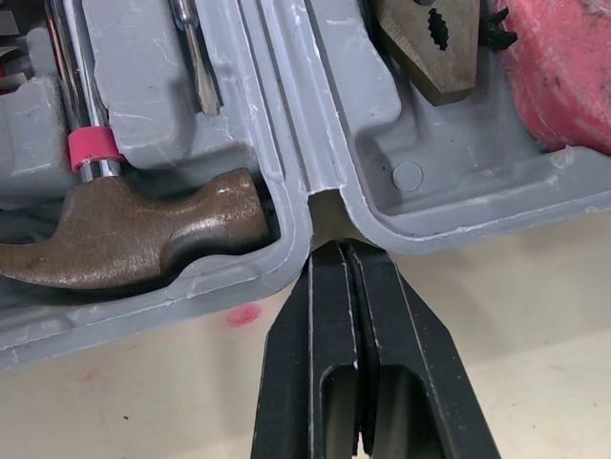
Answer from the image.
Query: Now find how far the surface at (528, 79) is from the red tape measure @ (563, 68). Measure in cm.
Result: The distance is about 0.8 cm.
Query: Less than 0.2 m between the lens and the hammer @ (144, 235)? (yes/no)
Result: Yes.
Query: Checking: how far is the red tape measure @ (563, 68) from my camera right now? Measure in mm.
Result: The depth is 86 mm.
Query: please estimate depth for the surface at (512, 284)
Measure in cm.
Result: It's about 10.1 cm away.
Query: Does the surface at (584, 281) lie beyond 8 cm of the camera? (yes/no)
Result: Yes.
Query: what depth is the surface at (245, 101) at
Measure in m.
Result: Around 0.090 m.
